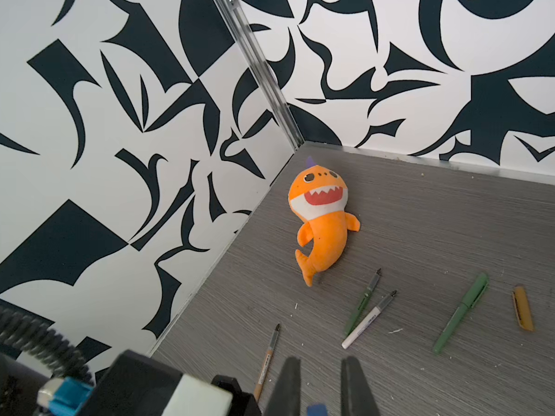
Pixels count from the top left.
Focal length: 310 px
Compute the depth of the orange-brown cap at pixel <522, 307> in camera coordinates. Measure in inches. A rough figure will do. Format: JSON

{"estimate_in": 16}

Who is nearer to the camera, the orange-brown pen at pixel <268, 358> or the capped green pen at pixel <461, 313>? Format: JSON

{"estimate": "capped green pen"}

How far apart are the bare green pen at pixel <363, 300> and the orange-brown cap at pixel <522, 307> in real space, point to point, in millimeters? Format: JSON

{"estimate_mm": 233}

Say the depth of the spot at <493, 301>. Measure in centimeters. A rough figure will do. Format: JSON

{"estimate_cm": 43}

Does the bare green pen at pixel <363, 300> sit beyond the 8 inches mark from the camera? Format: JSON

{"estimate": true}

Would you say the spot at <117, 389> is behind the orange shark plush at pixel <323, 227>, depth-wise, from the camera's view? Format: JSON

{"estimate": false}

